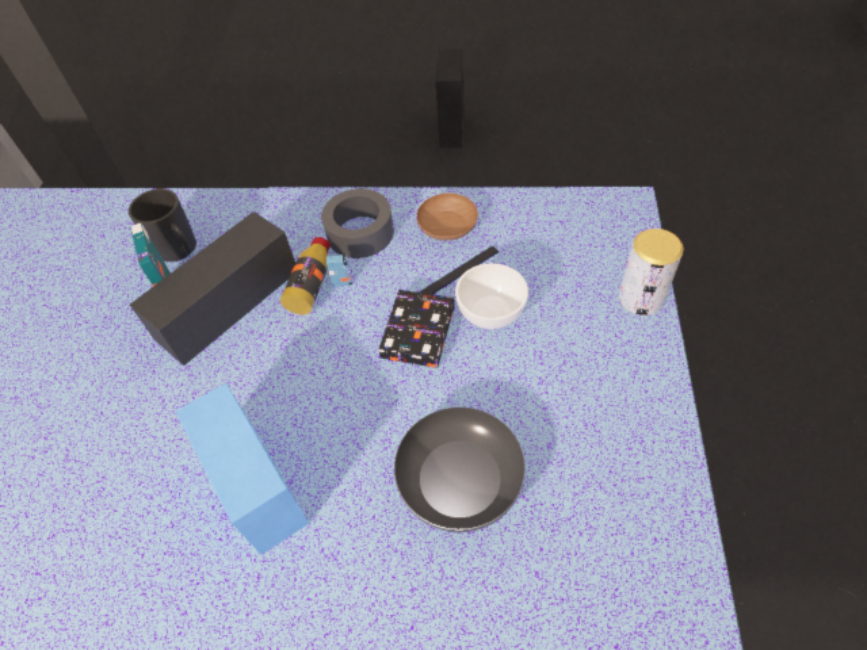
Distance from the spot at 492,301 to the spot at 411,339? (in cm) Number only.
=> 14.4
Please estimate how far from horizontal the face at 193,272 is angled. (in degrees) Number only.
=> 0
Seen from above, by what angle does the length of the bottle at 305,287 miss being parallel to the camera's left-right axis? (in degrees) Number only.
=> 78
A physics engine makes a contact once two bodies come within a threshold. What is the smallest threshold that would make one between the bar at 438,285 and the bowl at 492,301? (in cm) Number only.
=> 4.6
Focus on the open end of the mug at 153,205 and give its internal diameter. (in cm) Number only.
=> 7.0
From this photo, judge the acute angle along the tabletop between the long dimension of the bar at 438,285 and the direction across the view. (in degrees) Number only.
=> 37
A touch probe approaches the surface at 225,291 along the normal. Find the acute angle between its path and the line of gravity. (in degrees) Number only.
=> 90
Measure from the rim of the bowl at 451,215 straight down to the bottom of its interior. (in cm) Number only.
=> 2.2
